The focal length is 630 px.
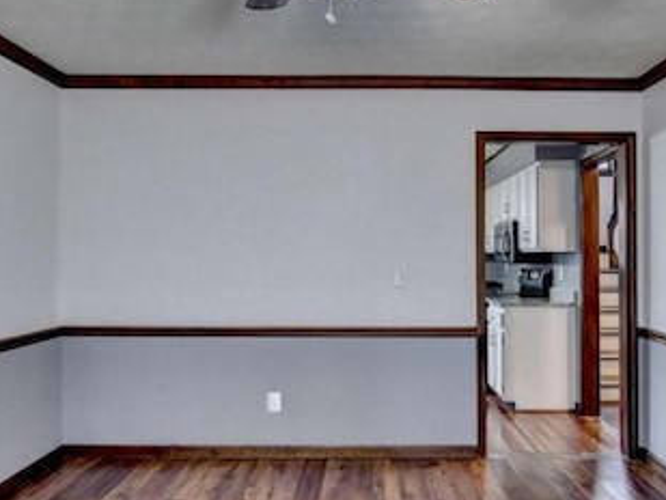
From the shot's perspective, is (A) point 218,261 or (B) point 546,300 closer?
(A) point 218,261

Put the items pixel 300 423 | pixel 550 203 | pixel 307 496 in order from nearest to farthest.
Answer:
pixel 307 496 < pixel 300 423 < pixel 550 203

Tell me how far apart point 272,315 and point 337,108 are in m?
1.35

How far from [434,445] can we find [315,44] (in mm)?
2435

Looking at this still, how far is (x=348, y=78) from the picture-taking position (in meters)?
3.93

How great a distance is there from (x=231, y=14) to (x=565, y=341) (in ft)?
11.9

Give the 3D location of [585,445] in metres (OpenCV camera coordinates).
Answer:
(1.71, 1.32, 4.08)

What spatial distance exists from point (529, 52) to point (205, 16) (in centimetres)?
169

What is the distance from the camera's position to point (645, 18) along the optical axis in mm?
2879

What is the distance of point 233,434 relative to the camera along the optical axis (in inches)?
155

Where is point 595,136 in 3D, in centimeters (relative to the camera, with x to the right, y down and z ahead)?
(166, -71, 385)

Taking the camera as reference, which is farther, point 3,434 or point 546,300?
point 546,300

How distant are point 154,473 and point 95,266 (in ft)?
4.30

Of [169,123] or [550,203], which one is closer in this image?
[169,123]

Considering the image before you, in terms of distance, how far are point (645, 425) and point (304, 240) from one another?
2397 millimetres

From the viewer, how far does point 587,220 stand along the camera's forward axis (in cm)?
506

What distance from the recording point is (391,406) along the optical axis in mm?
3877

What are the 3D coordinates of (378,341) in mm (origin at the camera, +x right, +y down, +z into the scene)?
(295, 572, 3903)

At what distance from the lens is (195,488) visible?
11.4 ft

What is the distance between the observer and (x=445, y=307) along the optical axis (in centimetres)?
390

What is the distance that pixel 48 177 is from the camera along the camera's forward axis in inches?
157

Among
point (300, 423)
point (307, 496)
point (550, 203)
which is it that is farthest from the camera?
point (550, 203)

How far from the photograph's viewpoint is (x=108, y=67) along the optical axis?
3927 mm
